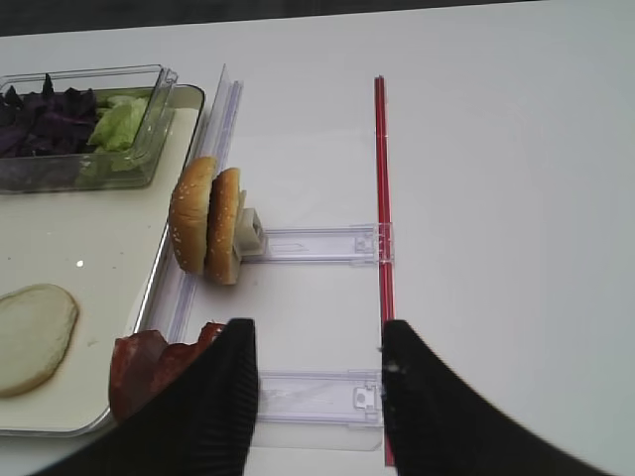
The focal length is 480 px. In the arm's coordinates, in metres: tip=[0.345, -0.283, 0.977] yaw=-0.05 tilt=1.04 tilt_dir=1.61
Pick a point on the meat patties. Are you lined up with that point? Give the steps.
Meat patties: at (150, 361)
Where the gripper would land if lowered straight down: below the picture
Error right in the picture ≈ -0.128 m
Error up in the picture ≈ 0.062 m
Picture right, in the arm's axes = (cos(yaw), sin(yaw)) = (cos(-0.05), sin(-0.05)) = (0.999, -0.050)
Picture up, in the arm's axes = (-sin(yaw), cos(yaw)) = (0.050, 0.999)
Move = error right × picture right + error up × picture up = -0.128 × (0.999, -0.050) + 0.062 × (0.050, 0.999) = (-0.125, 0.068) m
Target = tip + move = (0.345, -0.283) + (-0.125, 0.068) = (0.220, -0.215) m
Distance to move = √((-0.125)² + 0.068²) = 0.142 m
Lined up (within 0.02 m)? 0.142 ≥ 0.02, so no
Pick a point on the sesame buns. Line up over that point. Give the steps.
Sesame buns: at (207, 225)
Where the gripper would land if lowered straight down: below the picture
Error right in the picture ≈ -0.101 m
Error up in the picture ≈ 0.155 m
Picture right, in the arm's axes = (cos(yaw), sin(yaw)) = (cos(-0.05), sin(-0.05)) = (0.999, -0.050)
Picture up, in the arm's axes = (-sin(yaw), cos(yaw)) = (0.050, 0.999)
Move = error right × picture right + error up × picture up = -0.101 × (0.999, -0.050) + 0.155 × (0.050, 0.999) = (-0.093, 0.160) m
Target = tip + move = (0.345, -0.283) + (-0.093, 0.160) = (0.252, -0.123) m
Distance to move = √((-0.093)² + 0.160²) = 0.185 m
Lined up already (within 0.02 m)? 0.185 ≥ 0.02, so no
